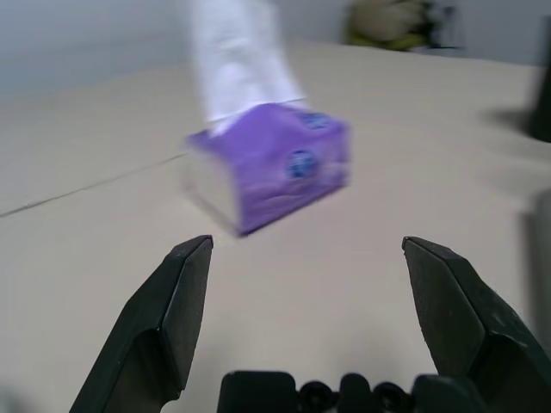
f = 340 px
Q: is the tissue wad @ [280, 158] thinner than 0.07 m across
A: No
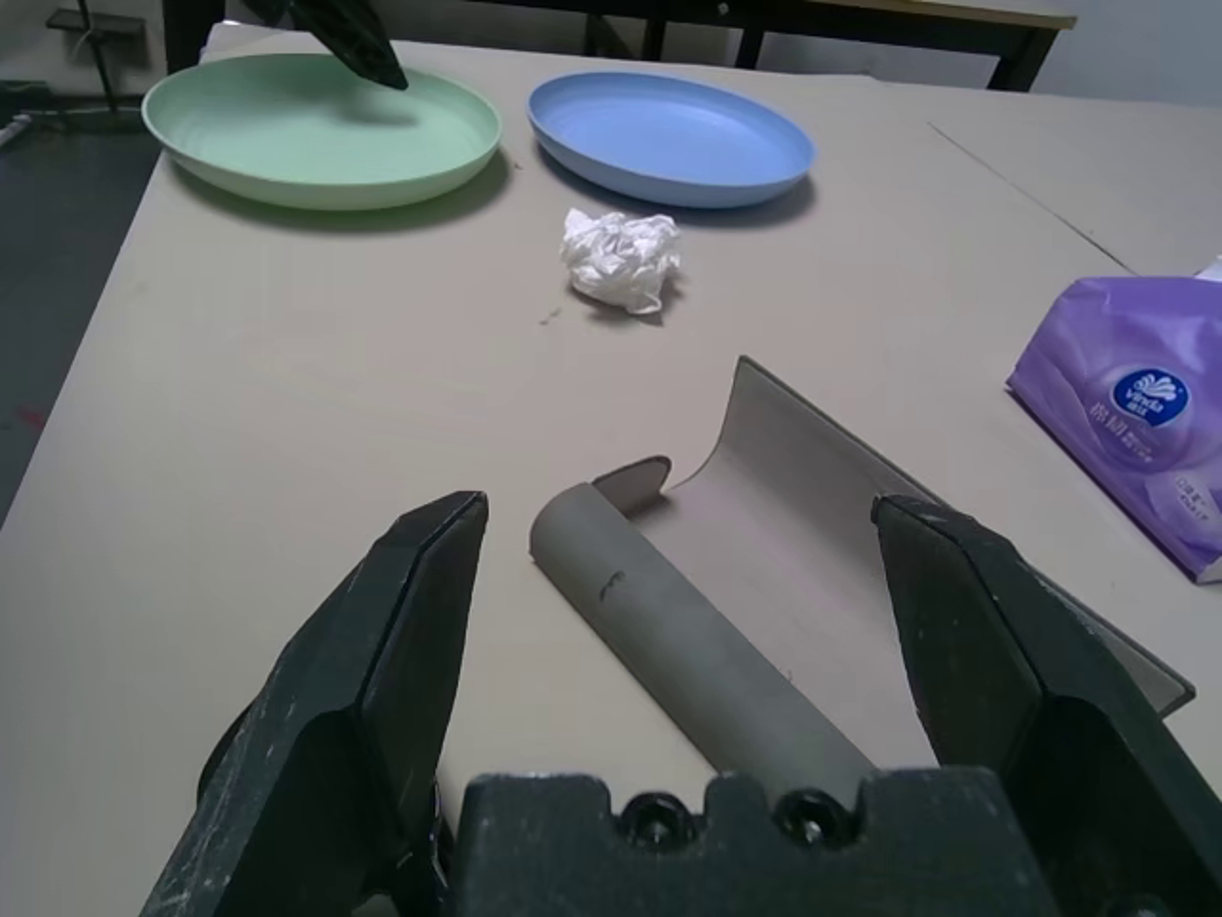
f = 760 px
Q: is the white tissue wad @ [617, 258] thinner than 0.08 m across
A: Yes
